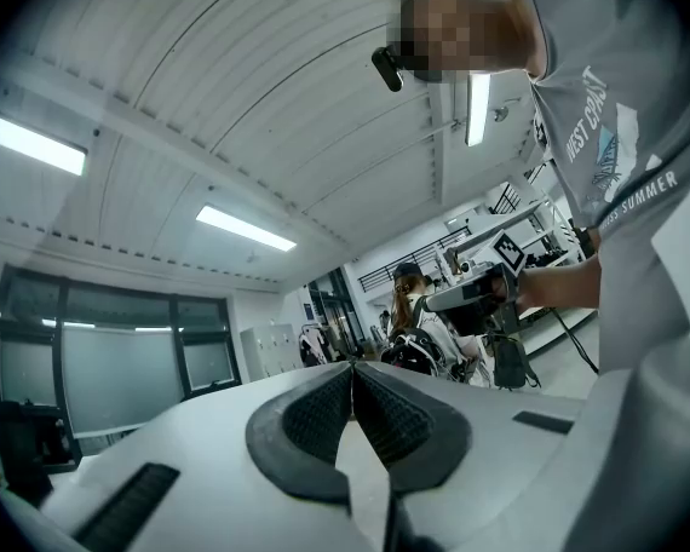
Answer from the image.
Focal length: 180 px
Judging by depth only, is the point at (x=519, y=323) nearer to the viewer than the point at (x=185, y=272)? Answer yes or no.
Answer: Yes
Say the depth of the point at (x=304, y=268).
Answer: 4.10m
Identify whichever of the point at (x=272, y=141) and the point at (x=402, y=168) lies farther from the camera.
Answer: The point at (x=402, y=168)
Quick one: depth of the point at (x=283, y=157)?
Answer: 1.58m
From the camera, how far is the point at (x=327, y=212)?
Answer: 2.60m
